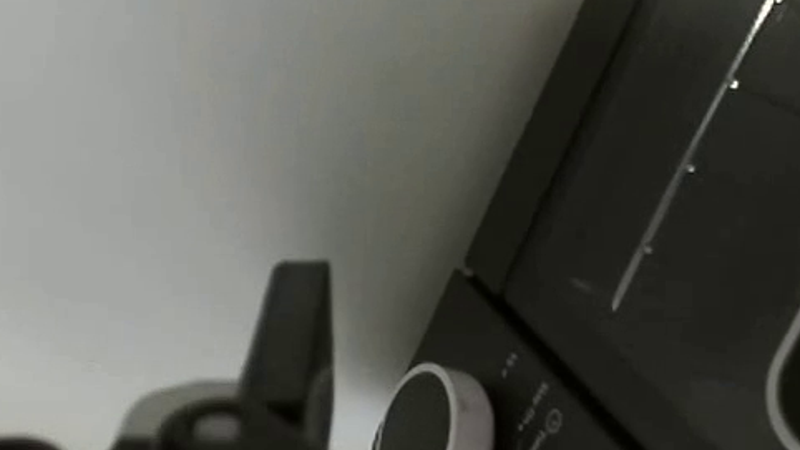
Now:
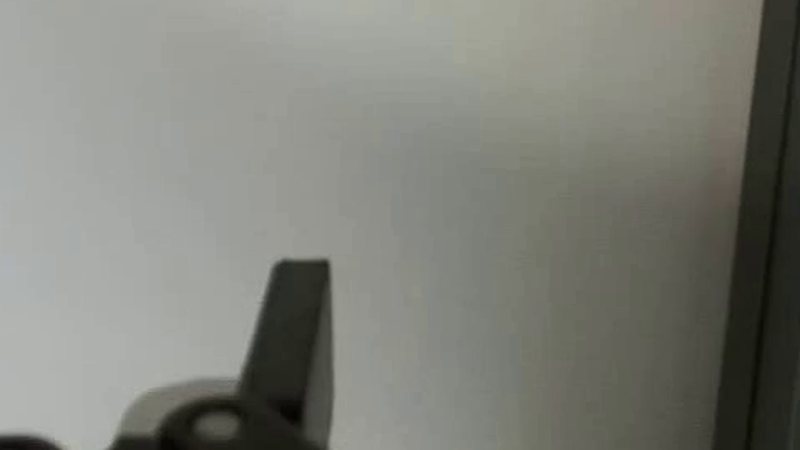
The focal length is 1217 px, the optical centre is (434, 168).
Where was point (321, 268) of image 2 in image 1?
on the gripper
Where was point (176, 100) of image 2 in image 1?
out of view
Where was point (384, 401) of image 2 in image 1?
[215, 93]
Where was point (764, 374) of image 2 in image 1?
[546, 166]
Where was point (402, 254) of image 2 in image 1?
out of view
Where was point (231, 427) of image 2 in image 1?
on the gripper
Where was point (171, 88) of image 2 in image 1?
out of view
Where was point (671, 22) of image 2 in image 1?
out of view
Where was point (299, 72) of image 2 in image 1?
out of view
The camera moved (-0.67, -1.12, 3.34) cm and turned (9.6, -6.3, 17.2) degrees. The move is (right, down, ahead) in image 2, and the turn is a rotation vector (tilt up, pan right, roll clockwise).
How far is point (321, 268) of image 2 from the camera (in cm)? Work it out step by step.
Match in image 1: it moves with the camera, so can't triangulate
Estimated depth ≈ 14.9 cm
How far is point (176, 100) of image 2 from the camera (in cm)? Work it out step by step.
Match in image 1: out of view, so can't triangulate
Estimated depth ≈ 31.3 cm
